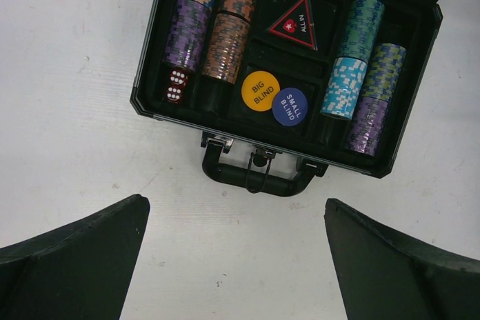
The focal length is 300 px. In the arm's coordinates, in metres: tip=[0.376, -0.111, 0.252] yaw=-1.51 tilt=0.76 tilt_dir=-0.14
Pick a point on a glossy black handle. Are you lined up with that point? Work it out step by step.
Glossy black handle: at (235, 176)
Spot straight below the gripper: (210, 158)
Offset right in the image: about 0.031 m
Offset up in the image: about -0.024 m
Image right, in the arm's axes = (cos(yaw), sin(yaw)) = (cos(-1.51), sin(-1.51)) = (0.061, -0.998)
Image up, in the arm's axes = (-sin(yaw), cos(yaw)) = (0.998, 0.061)
Move = offset right * image right + offset up * image up = 0.031 * (0.061, -0.998) + (-0.024) * (0.998, 0.061) = (-0.022, -0.032) m
Goal = tip + move = (0.376, -0.111) + (-0.022, -0.032) = (0.354, -0.143) m
Length of the move = sqrt((-0.022)^2 + (-0.032)^2) = 0.039 m
Lined up (within 0.02 m)? 0.039 >= 0.02, so no
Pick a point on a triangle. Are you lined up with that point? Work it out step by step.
Triangle: at (292, 27)
Spot straight below the gripper: (210, 158)
Offset right in the image: about 0.102 m
Offset up in the image: about 0.156 m
Image right, in the arm's axes = (cos(yaw), sin(yaw)) = (cos(-1.51), sin(-1.51)) = (0.061, -0.998)
Image up, in the arm's axes = (-sin(yaw), cos(yaw)) = (0.998, 0.061)
Move = offset right * image right + offset up * image up = 0.102 * (0.061, -0.998) + 0.156 * (0.998, 0.061) = (0.162, -0.092) m
Goal = tip + move = (0.376, -0.111) + (0.162, -0.092) = (0.538, -0.203) m
Length of the move = sqrt(0.162^2 + (-0.092)^2) = 0.186 m
Lined up (within 0.02 m)? 0.186 >= 0.02, so no
